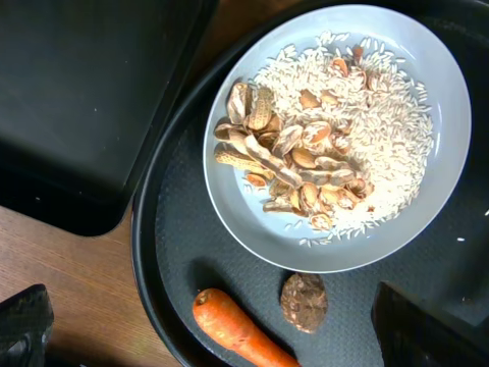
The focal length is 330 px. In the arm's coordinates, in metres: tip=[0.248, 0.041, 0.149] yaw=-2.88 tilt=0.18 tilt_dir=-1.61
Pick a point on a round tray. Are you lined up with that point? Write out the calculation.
Round tray: at (464, 274)
Going straight down, the gripper lands at: (203, 178)
Gap right in the image ≈ 0.229 m
Gap up in the image ≈ -0.095 m
Image right, in the arm's axes = (cos(yaw), sin(yaw)) = (cos(-2.88), sin(-2.88)) = (-0.966, -0.259)
Image up, in the arm's axes = (-sin(yaw), cos(yaw)) = (0.259, -0.966)
Move = gap right × image right + gap up × image up = 0.229 × (-0.966, -0.259) + (-0.095) × (0.259, -0.966) = (-0.246, 0.032) m
Target = tip + move = (0.248, 0.041) + (-0.246, 0.032) = (0.002, 0.073) m
Length of the move = √((-0.246)² + 0.032²) = 0.248 m
Lined up (within 0.02 m)? 0.248 ≥ 0.02, so no
